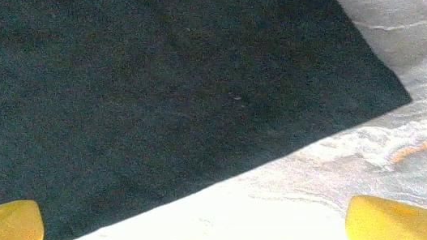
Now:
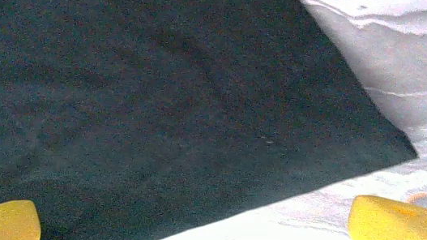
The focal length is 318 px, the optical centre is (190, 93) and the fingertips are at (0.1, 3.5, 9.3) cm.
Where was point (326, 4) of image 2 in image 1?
out of view
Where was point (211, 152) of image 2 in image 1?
[170, 117]
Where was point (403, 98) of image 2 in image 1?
[392, 32]
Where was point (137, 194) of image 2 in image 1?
[91, 171]
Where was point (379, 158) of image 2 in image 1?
[365, 108]
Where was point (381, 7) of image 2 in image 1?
out of view
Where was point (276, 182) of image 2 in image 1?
[247, 147]
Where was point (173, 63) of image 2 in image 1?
[119, 8]
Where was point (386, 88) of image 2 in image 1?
[373, 21]
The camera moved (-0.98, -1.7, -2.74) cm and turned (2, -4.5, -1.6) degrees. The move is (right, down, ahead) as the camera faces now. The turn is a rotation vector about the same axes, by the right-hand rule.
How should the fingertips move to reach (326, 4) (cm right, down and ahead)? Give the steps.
In image 1: out of view, so can't triangulate
Depth by eye ≈ 12.6 cm
Right of the camera = (x - centre x) * depth / focal length = (326 - 190) * 12.6 / 318 = 5.4 cm
Down from the camera = (y - centre y) * depth / focal length = (4 - 93) * 12.6 / 318 = -3.5 cm
From the fingertips = (right, down, depth) - fingertips = (5.4, -3.5, 12.6) - (0.1, 3.5, 9.3) = (5.3, -7.0, 3.3) cm
Between the fingers? no
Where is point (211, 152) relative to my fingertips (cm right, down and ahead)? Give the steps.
In image 1: (170, 117)
Lens distortion: small
Corrected for the turn = (170, 117) rotated by (-2, 4.5, 1.6) degrees = (194, 128)
Disparity in y = 128 - 152 = -24 px
Pixels from centre = 128 - 93 = 35 px
Depth = (focal length * move down - pixels from centre * move ahead) / disparity = (318 * (-1.7) - 35 * (-2.74)) / (-24) = (-540.6 - (-95.9)) / (-24) = -444.7 / (-24) = 18.5 cm
Right of the camera = (x - centre x) * depth / focal length = (211 - 190) * 18.5 / 318 = 1.2 cm
Down from the camera = (y - centre y) * depth / focal length = (152 - 93) * 18.5 / 318 = 3.4 cm
From the fingertips = (right, down, depth) - fingertips = (1.2, 3.4, 18.5) - (0.1, 3.5, 9.3) = (1.1, -0.1, 9.2) cm
Between the fingers? no
